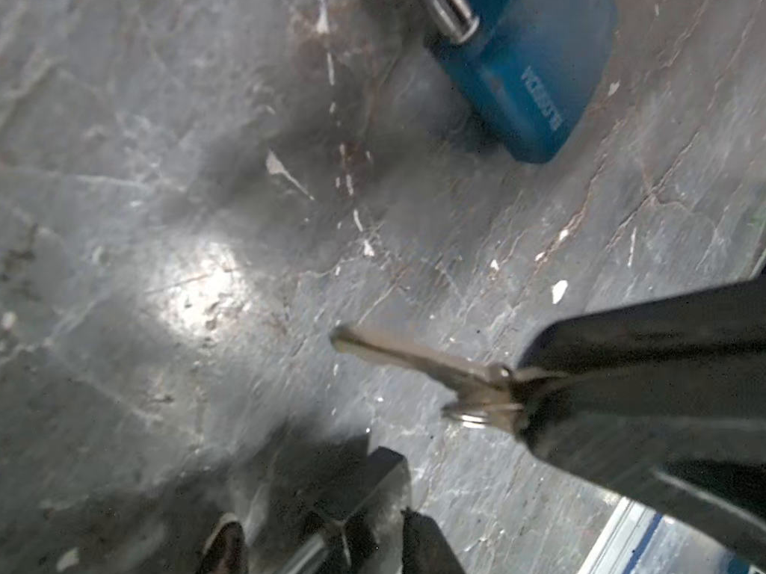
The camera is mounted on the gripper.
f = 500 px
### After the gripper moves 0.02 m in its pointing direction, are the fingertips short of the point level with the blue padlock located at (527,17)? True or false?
true

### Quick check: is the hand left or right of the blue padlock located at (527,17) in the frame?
left

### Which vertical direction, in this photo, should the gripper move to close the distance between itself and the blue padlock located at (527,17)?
up

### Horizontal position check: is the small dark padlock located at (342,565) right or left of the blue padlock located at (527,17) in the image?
left

